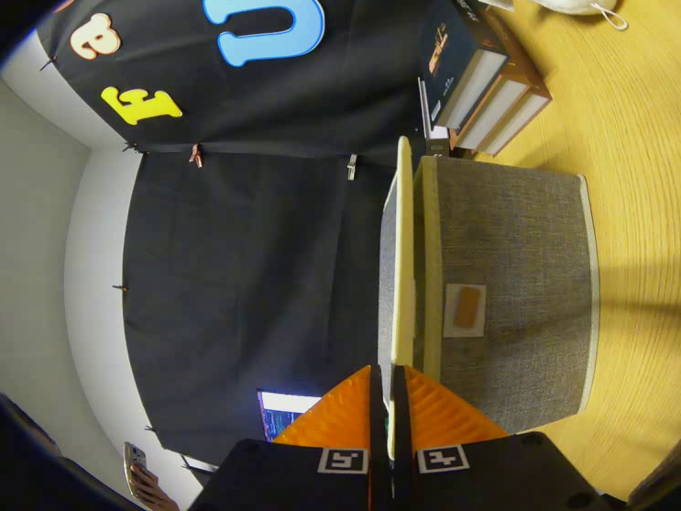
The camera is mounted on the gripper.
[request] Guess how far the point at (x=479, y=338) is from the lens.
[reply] 20.3 cm
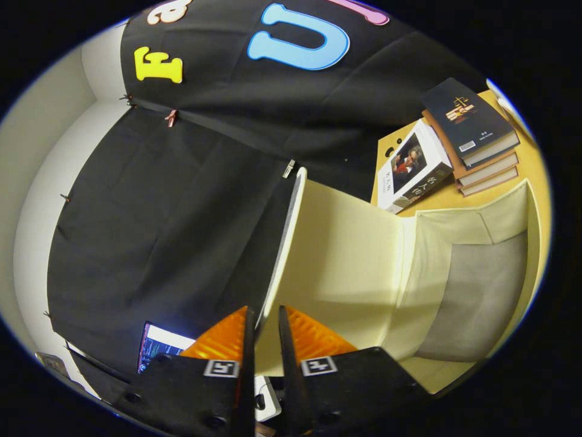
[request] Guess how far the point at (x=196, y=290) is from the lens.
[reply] 74.3 cm
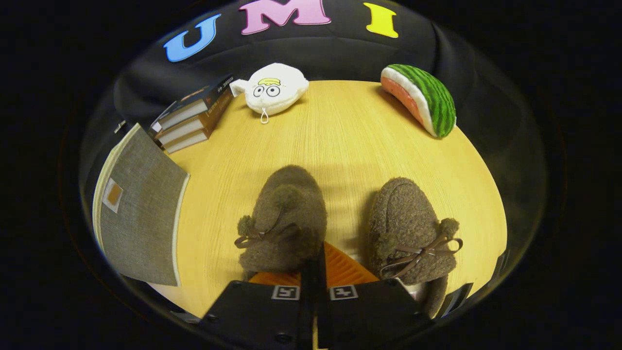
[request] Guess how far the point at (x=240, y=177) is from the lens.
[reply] 25.1 cm
